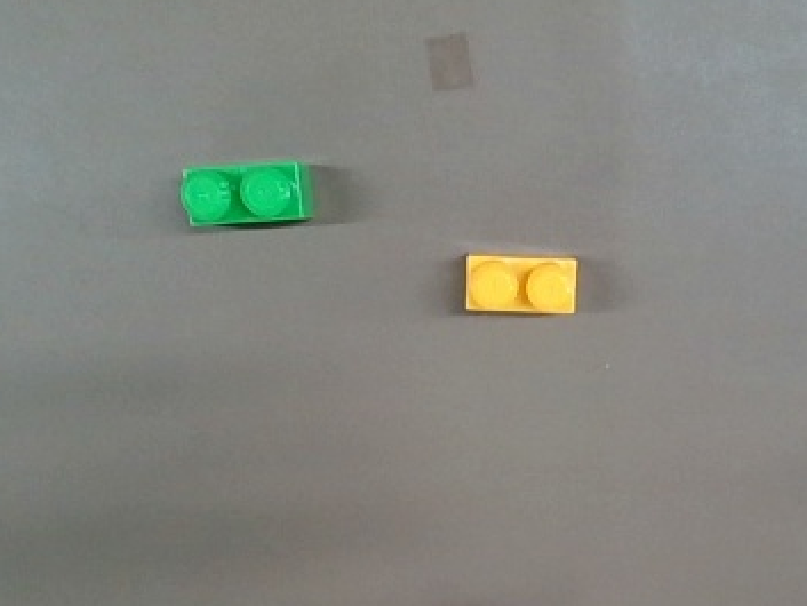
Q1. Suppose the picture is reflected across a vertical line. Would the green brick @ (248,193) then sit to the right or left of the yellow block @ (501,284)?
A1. Right.

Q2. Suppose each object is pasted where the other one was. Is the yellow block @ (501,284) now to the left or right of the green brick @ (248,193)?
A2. Left.

